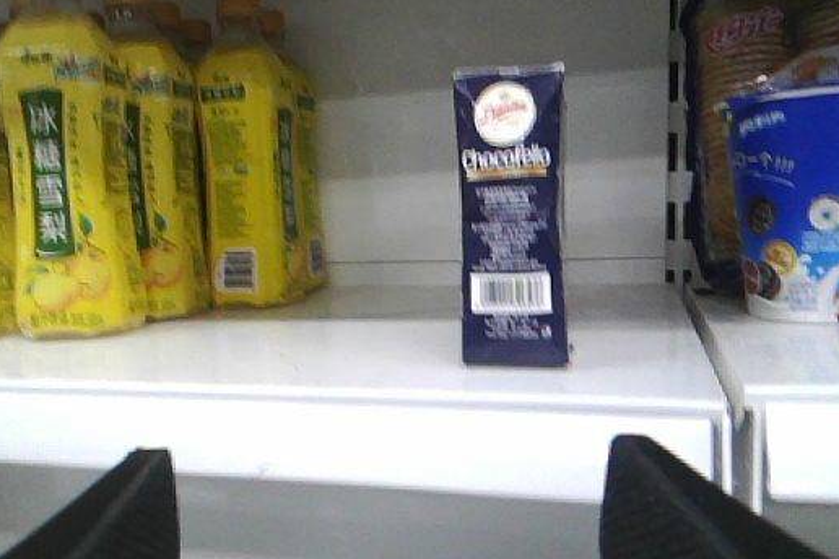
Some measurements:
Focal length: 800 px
Distance from the end of the fingers to the blue tub, please. Roughly is fine.
Estimated at 31 cm.
How much more must the gripper move forward for its fingers to be level with the cookies? Roughly is fine.
20 cm more.
Tell me which way, left or right, the TCP should go for the cookies.
Hmm, right.
